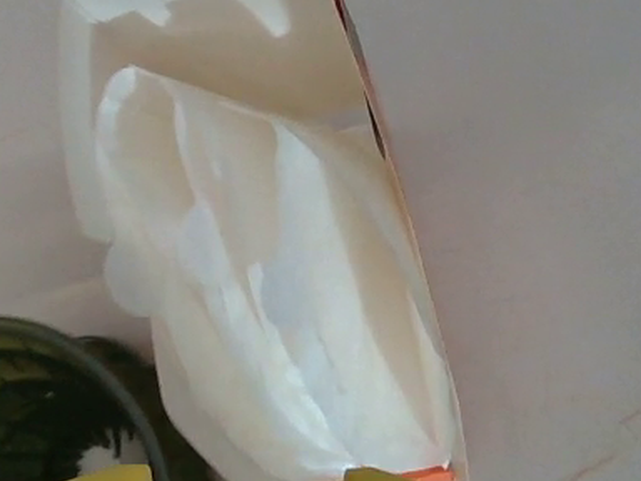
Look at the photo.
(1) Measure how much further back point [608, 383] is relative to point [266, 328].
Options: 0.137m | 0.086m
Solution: 0.086m
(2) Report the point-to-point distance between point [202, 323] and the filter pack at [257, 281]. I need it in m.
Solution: 0.017m
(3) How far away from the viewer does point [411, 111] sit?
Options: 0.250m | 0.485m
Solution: 0.250m
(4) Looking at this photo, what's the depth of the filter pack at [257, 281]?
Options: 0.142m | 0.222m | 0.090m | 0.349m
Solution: 0.142m
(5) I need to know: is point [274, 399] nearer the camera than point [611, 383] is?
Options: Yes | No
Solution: Yes
